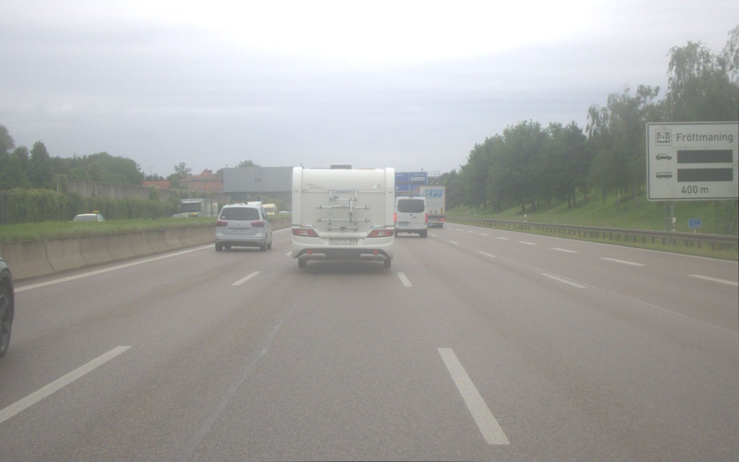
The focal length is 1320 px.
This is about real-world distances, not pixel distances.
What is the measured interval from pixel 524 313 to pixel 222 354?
6.72m

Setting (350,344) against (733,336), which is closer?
(350,344)

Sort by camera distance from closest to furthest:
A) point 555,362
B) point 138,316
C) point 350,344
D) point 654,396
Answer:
point 654,396
point 555,362
point 350,344
point 138,316

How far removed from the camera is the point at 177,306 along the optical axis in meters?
20.2

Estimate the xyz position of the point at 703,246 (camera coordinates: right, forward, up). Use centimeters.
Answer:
(1280, 5027, -76)

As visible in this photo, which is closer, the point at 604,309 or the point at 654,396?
the point at 654,396

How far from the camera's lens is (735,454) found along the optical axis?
8.40m

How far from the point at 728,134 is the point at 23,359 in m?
52.3

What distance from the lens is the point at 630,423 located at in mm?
9537

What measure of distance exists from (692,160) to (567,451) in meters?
54.7

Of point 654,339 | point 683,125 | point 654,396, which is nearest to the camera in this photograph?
point 654,396

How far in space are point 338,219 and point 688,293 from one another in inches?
331

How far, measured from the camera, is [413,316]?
1870cm

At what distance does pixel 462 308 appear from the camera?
20378 millimetres

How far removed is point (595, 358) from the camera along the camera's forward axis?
13806 millimetres

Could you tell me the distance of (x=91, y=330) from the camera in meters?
16.2

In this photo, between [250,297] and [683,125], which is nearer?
[250,297]

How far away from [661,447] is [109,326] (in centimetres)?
967

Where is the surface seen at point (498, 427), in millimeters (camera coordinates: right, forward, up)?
(932, 9343, -1417)

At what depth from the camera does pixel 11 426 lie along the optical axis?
9.21 m

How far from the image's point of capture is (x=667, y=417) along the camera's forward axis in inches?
388

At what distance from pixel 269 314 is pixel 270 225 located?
89.0 ft

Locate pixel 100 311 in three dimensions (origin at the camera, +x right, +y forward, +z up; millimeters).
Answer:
(-3824, 18942, -1219)
